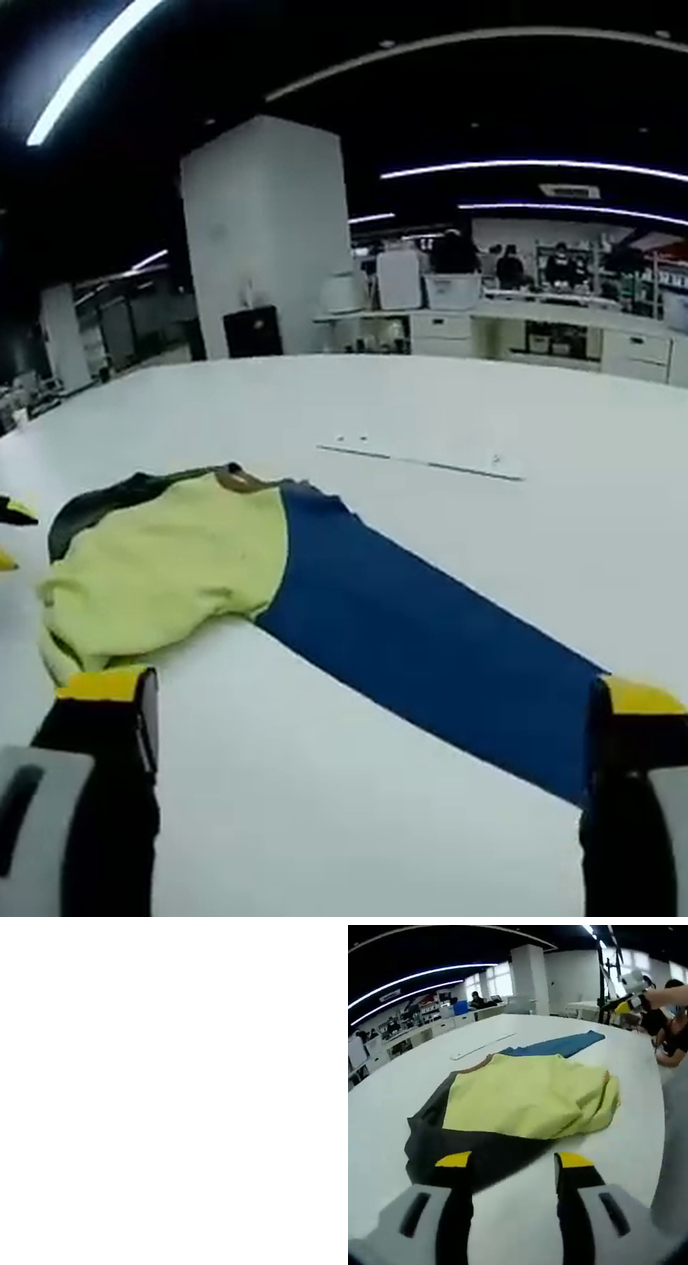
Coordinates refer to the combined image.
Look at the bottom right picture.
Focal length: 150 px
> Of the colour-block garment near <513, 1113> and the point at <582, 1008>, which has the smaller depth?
the colour-block garment near <513, 1113>
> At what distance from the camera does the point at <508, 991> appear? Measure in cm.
448.1 cm
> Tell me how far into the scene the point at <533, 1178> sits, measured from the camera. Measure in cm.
15.3 cm
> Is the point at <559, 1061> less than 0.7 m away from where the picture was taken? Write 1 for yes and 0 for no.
1
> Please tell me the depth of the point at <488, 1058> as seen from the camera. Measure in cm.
38.2 cm
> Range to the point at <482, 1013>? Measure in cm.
254.7 cm
